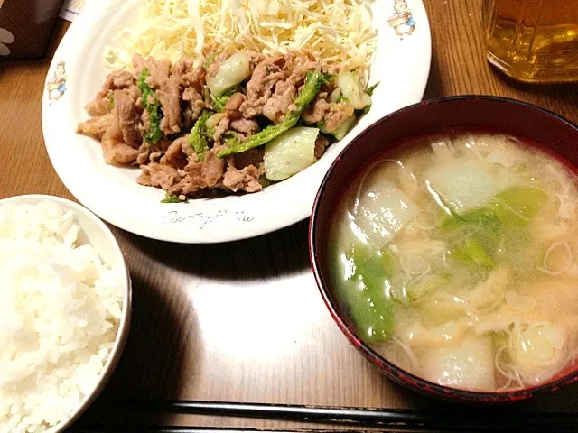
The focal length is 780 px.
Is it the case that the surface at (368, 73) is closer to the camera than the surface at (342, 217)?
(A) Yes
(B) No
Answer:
B
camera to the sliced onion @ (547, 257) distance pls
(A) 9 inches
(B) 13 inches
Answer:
B
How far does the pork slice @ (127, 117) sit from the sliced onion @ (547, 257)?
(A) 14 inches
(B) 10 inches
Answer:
B
